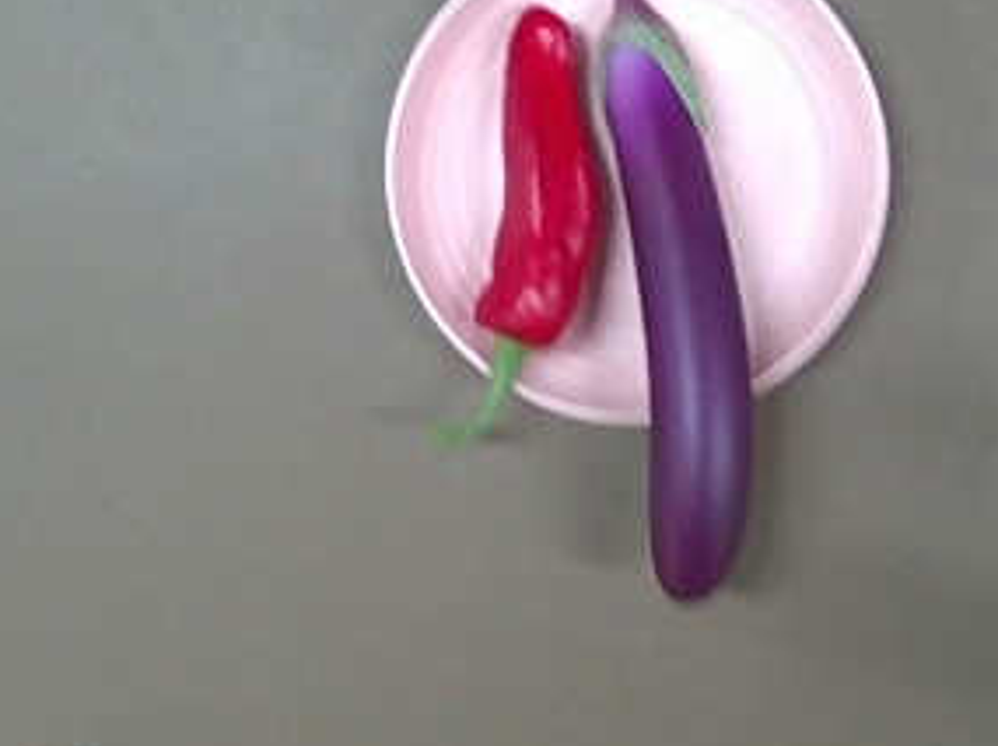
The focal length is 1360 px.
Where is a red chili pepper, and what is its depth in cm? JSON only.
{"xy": [551, 208], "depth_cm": 52.6}
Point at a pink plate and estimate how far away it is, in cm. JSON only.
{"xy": [800, 138], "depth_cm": 54.6}
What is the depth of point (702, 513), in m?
0.499
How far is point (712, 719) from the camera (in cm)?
57.3
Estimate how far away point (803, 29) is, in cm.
53.4
